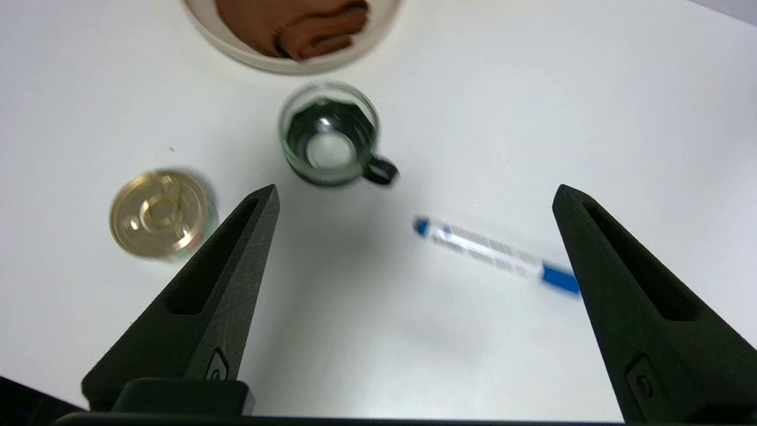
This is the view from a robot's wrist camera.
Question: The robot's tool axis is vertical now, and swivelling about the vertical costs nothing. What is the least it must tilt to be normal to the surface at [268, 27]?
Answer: 22 degrees.

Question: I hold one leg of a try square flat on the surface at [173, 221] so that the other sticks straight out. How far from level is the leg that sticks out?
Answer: 89 degrees.

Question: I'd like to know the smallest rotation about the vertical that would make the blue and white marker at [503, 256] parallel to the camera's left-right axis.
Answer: 20 degrees.

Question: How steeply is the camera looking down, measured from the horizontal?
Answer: 71 degrees.

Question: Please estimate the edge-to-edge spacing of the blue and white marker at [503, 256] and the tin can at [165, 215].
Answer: 0.16 m.

